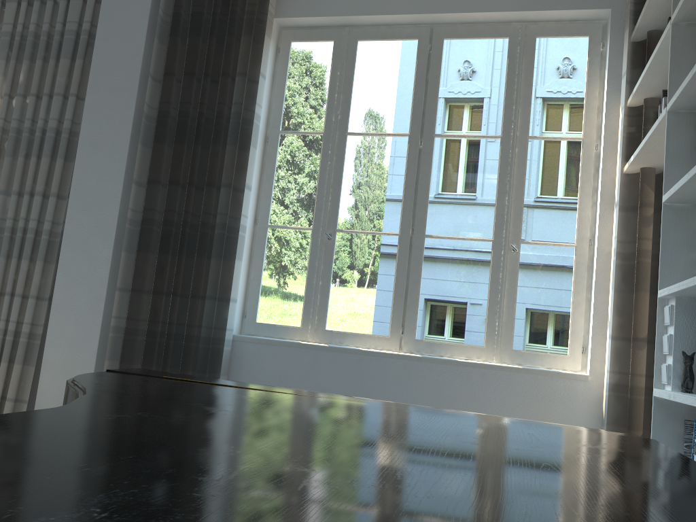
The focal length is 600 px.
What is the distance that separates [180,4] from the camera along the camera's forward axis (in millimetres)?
3824

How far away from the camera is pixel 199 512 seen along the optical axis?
1.51 ft

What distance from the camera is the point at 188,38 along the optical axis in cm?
377

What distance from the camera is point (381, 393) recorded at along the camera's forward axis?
3.32 metres

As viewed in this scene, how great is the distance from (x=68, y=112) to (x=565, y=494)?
410 cm

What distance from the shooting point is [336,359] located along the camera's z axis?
11.2 ft

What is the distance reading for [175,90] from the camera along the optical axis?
3.83 meters

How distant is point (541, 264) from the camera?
10.9 ft

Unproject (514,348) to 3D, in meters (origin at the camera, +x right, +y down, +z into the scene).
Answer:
(0.91, 0.43, 3.29)

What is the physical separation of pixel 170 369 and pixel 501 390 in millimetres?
1908

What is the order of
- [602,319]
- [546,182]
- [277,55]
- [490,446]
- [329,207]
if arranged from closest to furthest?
[490,446] → [602,319] → [546,182] → [329,207] → [277,55]

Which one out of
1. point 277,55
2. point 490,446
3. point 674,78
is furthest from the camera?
point 277,55

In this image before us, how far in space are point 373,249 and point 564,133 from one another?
1.26 m

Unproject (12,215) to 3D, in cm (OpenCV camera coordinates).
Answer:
(-220, -35, 395)

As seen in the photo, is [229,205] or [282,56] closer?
[229,205]

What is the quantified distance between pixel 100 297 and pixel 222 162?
3.63 feet

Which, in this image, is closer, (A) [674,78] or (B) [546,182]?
(A) [674,78]

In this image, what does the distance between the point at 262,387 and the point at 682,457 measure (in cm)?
94

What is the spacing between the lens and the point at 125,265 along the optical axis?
3733 millimetres

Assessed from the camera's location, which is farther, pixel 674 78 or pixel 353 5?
pixel 353 5

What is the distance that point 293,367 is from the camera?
11.3ft

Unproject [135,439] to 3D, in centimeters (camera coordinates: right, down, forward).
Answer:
(-25, 20, 72)

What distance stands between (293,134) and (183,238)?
934 mm
